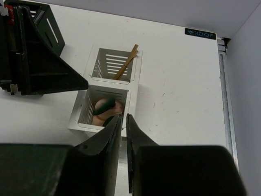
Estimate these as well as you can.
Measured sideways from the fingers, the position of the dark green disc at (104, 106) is 4.8 cm left.
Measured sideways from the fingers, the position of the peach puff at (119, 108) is 1.9 cm left.
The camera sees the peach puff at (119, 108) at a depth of 34.0 cm.
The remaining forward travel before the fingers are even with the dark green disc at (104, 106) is 11.2 cm.
